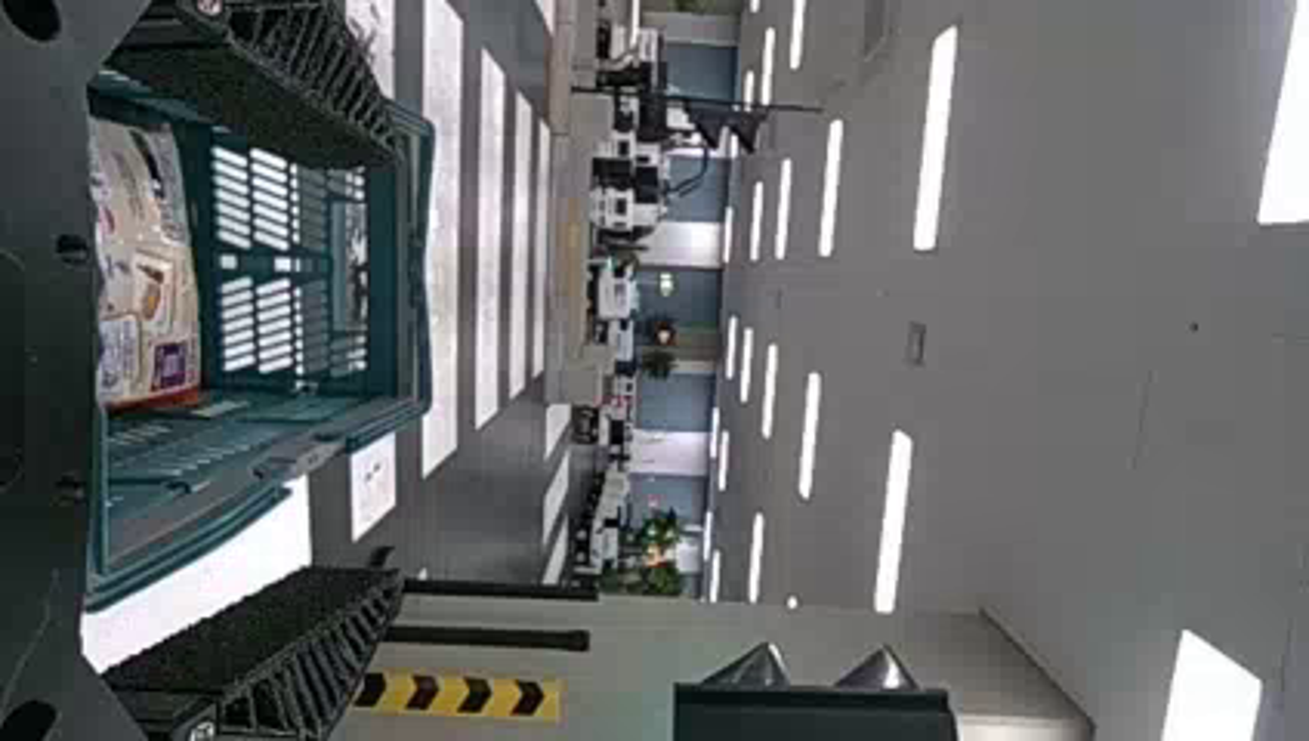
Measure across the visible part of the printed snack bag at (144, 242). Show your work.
Real size: about 14.8 cm
Edge pixels: (140, 132), (151, 403)
Size in pixels = sqrt((151 - 140)^2 + (403 - 132)^2) = 271 px
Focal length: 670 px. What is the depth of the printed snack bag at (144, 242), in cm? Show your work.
Depth = focal length * real size / size in pixels = 670 * 14.8 / 271 = 36.6 cm
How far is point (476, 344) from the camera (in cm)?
403.6
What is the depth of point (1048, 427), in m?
2.738
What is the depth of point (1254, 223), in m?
1.825
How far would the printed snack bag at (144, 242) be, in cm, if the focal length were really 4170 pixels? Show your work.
Depth = focal length * real size / size in pixels = 4170 * 14.8 / 271 = 227.7 cm
